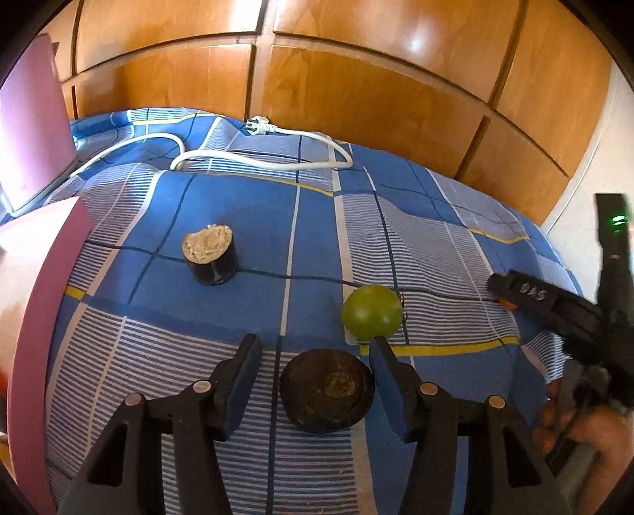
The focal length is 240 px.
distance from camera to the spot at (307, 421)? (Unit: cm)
8.8cm
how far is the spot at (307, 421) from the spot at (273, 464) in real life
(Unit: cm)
2.9cm
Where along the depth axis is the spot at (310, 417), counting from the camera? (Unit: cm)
8.8cm
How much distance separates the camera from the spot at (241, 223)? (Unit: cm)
17.7cm
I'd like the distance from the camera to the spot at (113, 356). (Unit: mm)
93mm
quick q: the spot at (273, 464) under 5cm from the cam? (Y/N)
N
